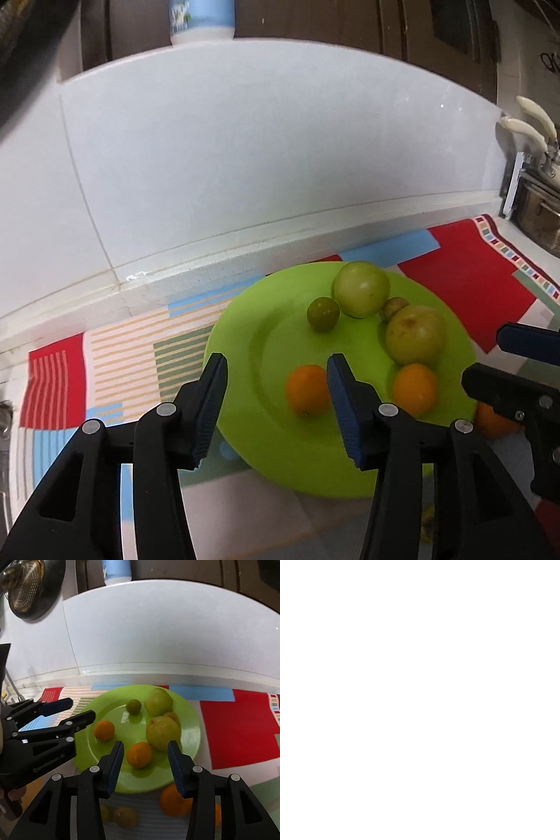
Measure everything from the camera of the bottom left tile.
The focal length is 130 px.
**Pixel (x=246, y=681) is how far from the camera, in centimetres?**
Looks like 25.0 centimetres.

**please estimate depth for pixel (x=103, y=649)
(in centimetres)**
Pixel (x=103, y=649) sits about 28.3 centimetres away.

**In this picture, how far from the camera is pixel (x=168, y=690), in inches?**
That's 10.6 inches.

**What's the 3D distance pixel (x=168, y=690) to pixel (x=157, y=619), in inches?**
Looks like 5.9 inches.

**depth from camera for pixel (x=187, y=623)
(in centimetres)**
Maybe 21.7 centimetres.

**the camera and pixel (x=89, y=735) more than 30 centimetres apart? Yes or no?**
No.

